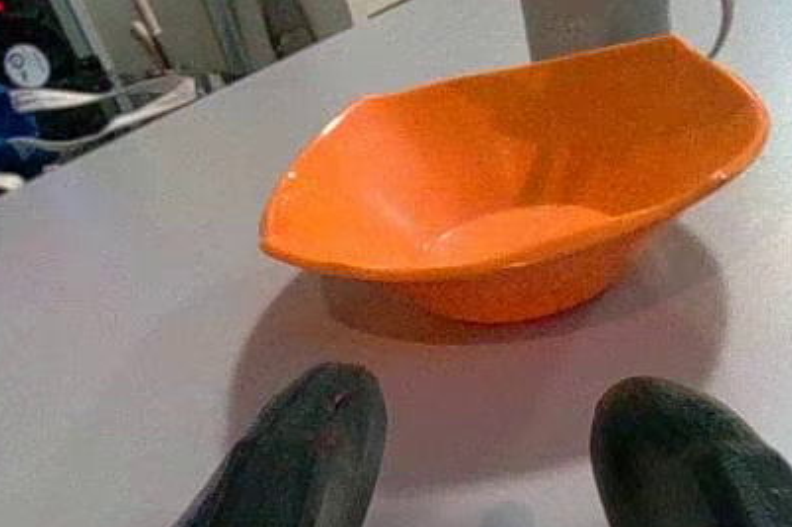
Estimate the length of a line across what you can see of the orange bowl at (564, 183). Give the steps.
True span ≈ 16.5 cm
Opposite edges: (262, 245), (766, 143)
Span in pixels = √((766 − 262)² + (245 − 143)²) = 514 px
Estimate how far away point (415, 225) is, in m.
0.355
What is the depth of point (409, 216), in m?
0.356
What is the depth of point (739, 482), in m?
0.073
